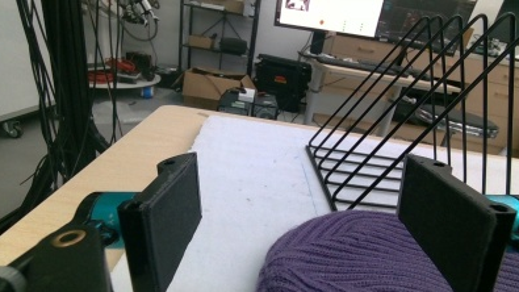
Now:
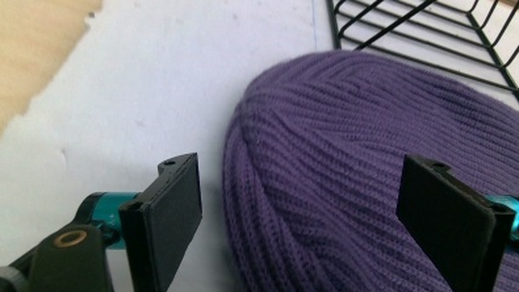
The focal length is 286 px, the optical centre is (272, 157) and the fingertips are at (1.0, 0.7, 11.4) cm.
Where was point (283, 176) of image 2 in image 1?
out of view
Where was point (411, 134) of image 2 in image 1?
[416, 273]
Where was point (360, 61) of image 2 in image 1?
[353, 217]
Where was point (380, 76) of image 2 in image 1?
[373, 227]
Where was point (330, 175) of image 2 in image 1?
out of view
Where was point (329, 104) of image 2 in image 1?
[336, 257]
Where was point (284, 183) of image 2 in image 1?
out of view
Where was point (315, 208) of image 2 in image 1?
out of view
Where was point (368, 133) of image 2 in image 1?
[376, 278]
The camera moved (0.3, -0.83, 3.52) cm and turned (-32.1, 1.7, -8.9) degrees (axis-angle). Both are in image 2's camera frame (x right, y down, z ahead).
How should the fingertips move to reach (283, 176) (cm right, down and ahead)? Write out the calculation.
Match in image 1: out of view, so can't triangulate
Estimated depth ~ 12.1 cm
Right of the camera = (x - centre x) * depth / focal length = (283 - 272) * 12.1 / 286 = 0.5 cm
Down from the camera = (y - centre y) * depth / focal length = (176 - 157) * 12.1 / 286 = 0.8 cm
From the fingertips = (right, down, depth) - fingertips = (0.5, 0.8, 12.1) - (1.0, 0.7, 11.4) = (-0.5, 0.1, 0.7) cm
Between the fingers? maybe
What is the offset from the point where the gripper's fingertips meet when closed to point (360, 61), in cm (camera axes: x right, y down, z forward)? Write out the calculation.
Match in image 1: (353, 217)
Lens distortion: small, but the shift is too small to rely on once the turn is undone
Estimated depth ~ 17.2 cm
Right of the camera = (x - centre x) * depth / focal length = (360 - 272) * 17.2 / 286 = 5.3 cm
Down from the camera = (y - centre y) * depth / focal length = (61 - 157) * 17.2 / 286 = -5.8 cm
From the fingertips = (right, down, depth) - fingertips = (5.3, -5.8, 17.2) - (1.0, 0.7, 11.4) = (4.3, -6.5, 5.8) cm
Between the fingers? no
